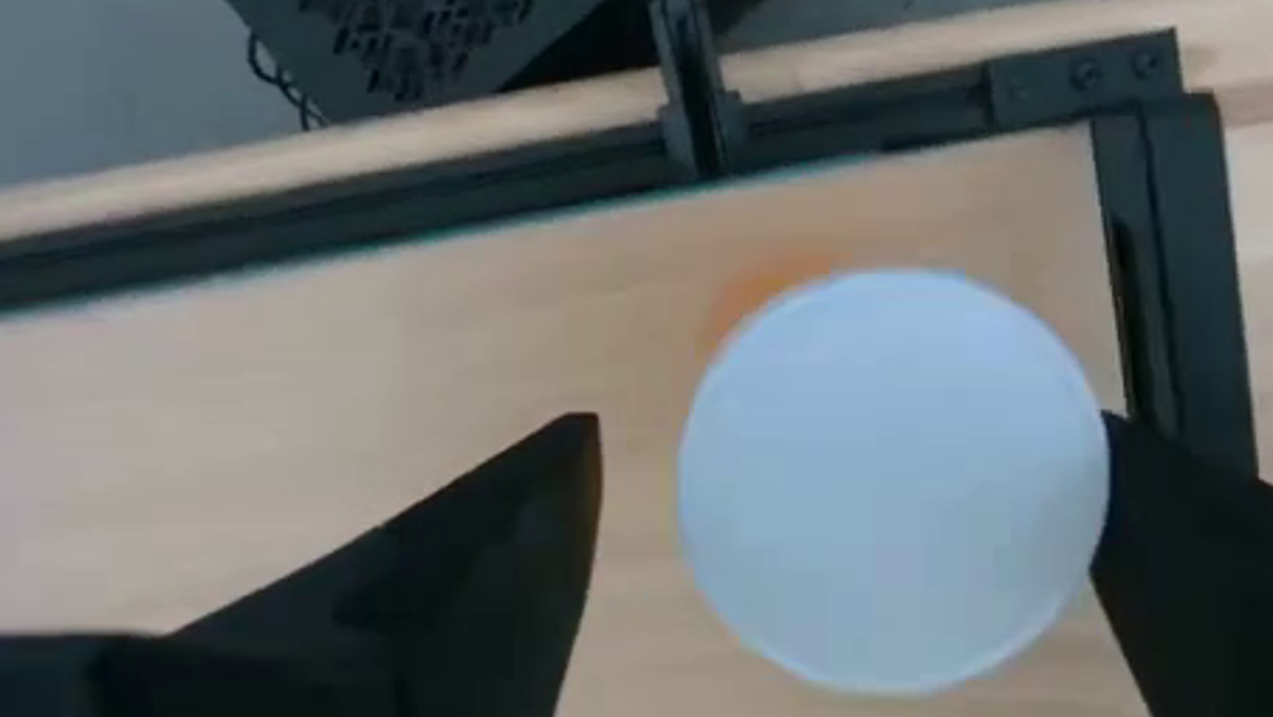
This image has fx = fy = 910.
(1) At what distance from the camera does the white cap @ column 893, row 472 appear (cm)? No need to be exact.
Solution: About 9 centimetres.
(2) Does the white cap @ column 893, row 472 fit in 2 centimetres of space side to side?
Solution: No
